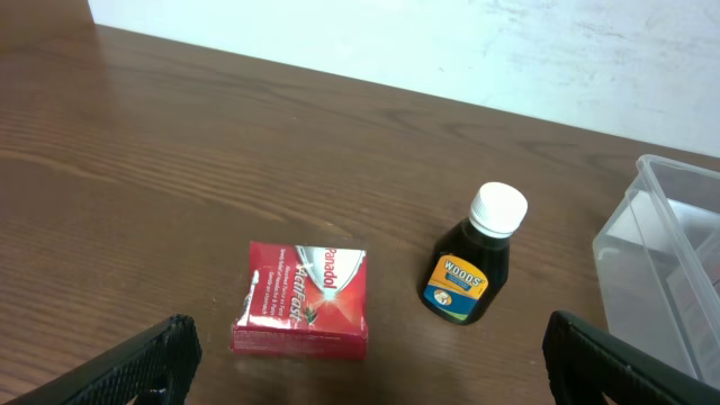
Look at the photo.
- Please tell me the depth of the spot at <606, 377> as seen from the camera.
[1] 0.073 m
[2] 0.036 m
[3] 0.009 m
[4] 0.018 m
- [1]
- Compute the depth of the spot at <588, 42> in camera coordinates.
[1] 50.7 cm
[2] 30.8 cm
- [1]
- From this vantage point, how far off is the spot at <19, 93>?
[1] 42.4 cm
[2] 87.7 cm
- [1]
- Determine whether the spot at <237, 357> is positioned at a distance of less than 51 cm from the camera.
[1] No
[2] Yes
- [2]
